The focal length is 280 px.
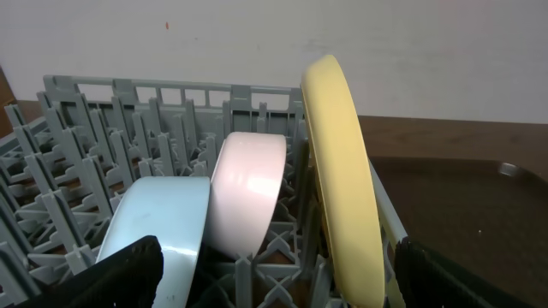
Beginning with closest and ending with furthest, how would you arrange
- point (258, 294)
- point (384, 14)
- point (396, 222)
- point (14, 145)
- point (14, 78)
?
point (396, 222) → point (258, 294) → point (14, 145) → point (384, 14) → point (14, 78)

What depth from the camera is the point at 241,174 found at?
7.98 inches

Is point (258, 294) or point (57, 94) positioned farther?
point (57, 94)

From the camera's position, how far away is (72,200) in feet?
1.102

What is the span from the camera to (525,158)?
1.617 ft

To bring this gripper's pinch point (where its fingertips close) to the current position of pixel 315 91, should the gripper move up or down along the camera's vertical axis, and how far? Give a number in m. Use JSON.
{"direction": "up", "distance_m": 0.069}

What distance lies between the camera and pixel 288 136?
1.525 ft

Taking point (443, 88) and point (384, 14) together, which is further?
point (443, 88)

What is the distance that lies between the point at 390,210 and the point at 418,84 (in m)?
0.470

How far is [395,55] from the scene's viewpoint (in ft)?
1.825

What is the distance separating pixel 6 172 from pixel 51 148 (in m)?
0.074

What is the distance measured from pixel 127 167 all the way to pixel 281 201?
0.614ft

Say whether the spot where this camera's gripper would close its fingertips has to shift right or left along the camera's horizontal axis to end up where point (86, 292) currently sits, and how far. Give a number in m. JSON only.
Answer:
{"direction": "left", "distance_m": 0.043}

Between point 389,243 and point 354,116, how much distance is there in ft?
0.394

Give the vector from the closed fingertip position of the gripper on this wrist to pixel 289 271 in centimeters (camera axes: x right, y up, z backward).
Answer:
(1.4, -7.6, -16.5)

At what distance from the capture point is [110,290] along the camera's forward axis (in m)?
0.072

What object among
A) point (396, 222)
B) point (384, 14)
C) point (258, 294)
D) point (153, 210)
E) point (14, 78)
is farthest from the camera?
point (14, 78)

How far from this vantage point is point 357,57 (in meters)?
0.558

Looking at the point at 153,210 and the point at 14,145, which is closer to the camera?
the point at 153,210

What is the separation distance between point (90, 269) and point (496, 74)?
743 millimetres

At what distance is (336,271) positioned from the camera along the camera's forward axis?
0.493ft

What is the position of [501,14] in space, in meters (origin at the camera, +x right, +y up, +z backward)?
(0.426, 0.266, -0.521)

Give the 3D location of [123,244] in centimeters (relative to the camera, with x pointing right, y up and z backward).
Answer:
(-8.3, -4.9, -15.0)

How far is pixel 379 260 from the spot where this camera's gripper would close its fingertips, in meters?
0.063

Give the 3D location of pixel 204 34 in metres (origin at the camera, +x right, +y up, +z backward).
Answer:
(-0.139, 0.231, -0.533)

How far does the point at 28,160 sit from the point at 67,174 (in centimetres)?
10.4

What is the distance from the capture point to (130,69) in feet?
1.848
